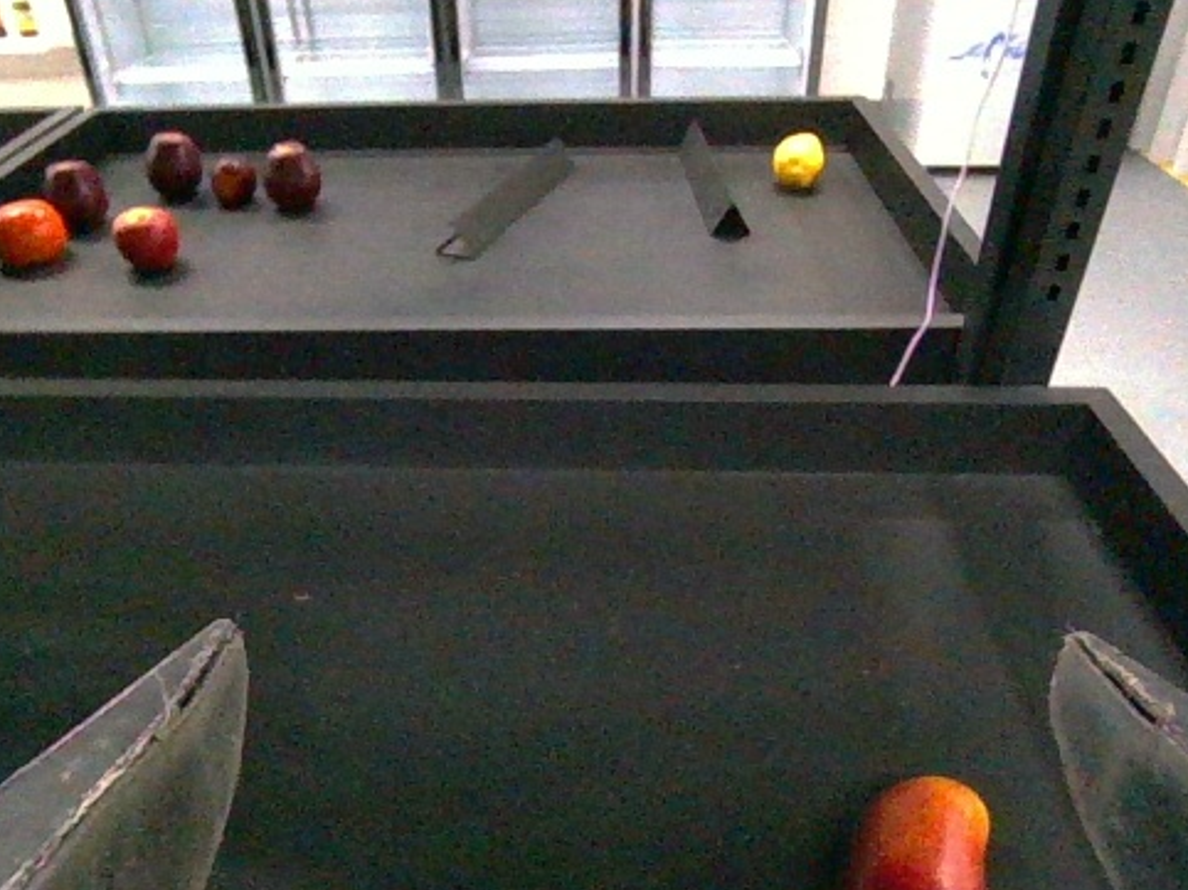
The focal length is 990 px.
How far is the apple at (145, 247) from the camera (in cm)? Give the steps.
Actual size ≈ 7.5 cm
Opposite edges: (145, 208), (145, 272)
Apparent size = 272 − 208 = 64 px
Depth = focal length × actual size / apparent size = 990 × 7.5 / 64 = 116.0 cm
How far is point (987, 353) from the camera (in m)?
0.823
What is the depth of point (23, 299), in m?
1.090
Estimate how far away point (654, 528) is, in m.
0.762
